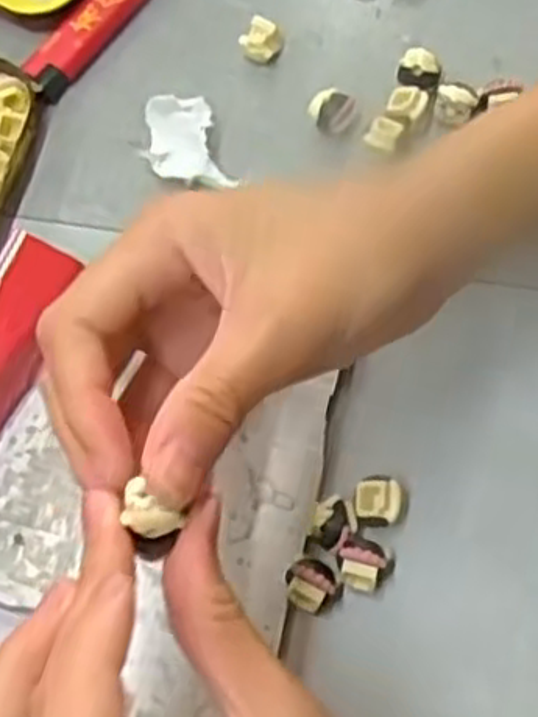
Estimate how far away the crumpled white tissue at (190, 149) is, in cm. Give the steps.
Opposite edges: (148, 100), (239, 183)
Actual span ≈ 4.7 cm
Apparent span = sqrt((239 - 148)^2 + (183 - 100)^2) = 123 px
Focal length ≈ 1000 px
Distance = focal length * actual span / apparent span = 1000 * 4.7 / 123 = 38.2 cm
